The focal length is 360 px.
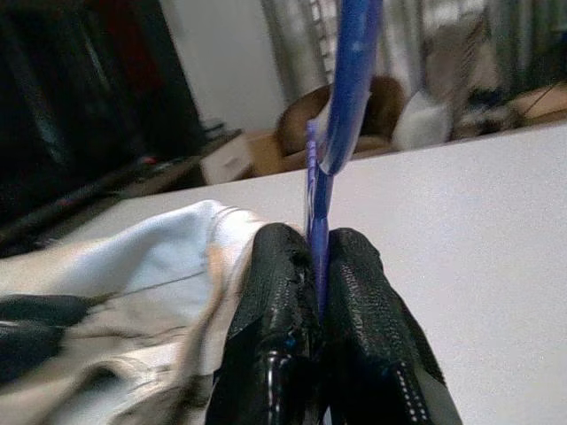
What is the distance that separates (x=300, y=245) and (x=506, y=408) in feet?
0.65

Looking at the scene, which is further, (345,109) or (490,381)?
(490,381)

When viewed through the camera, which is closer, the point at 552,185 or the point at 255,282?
the point at 255,282

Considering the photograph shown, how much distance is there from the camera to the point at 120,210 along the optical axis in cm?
77.0

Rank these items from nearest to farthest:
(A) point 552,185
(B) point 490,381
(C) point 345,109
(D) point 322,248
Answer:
(C) point 345,109
(D) point 322,248
(B) point 490,381
(A) point 552,185

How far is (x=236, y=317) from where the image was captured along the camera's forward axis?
0.07m

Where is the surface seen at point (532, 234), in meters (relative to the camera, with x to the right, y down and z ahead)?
(0.229, 0.022, 0.331)

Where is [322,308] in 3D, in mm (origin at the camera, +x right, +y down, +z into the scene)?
(8, 20, 72)

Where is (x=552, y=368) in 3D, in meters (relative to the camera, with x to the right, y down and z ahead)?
(0.156, 0.093, 0.210)

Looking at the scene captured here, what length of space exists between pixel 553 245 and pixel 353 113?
334mm

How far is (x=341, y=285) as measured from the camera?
7.1cm

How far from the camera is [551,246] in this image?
1.011ft

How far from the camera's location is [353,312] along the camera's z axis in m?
0.06

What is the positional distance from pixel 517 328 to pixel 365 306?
0.23 meters

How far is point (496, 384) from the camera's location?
20.6 centimetres

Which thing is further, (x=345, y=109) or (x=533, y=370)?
(x=533, y=370)

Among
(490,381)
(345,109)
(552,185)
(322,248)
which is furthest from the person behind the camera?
(552,185)

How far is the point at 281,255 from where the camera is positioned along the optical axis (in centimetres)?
7.6

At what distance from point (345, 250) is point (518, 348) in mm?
208

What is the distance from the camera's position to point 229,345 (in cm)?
6.4

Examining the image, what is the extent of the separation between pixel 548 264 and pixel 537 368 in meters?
0.11

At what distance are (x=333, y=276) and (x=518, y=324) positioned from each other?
226 mm

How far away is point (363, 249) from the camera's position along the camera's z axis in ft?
0.27
